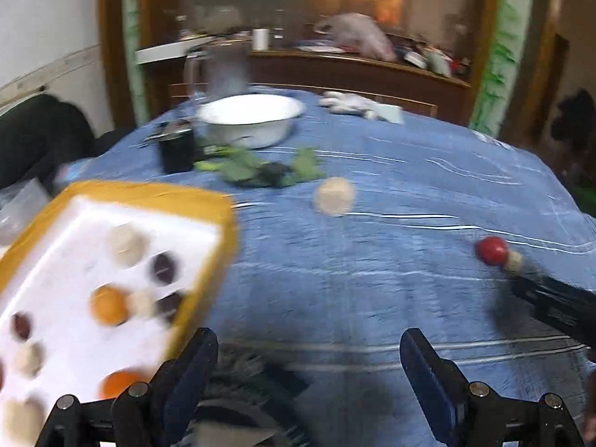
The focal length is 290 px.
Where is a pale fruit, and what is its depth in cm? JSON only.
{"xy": [335, 196], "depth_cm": 25.6}
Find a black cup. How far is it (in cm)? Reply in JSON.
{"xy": [178, 151], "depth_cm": 28.8}
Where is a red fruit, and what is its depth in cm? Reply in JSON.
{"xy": [491, 249], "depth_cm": 23.4}
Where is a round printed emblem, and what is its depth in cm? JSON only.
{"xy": [242, 445], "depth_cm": 12.9}
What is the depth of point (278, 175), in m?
0.287
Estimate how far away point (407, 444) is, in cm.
13.3
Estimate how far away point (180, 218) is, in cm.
23.4
